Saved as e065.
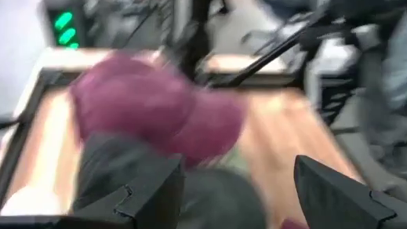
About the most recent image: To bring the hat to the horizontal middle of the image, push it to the right.
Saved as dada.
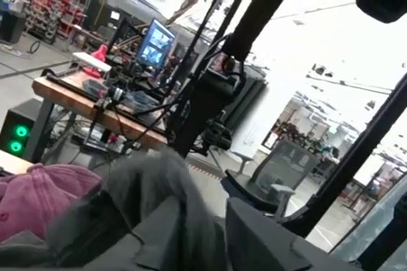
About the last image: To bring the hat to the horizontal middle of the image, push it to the right.
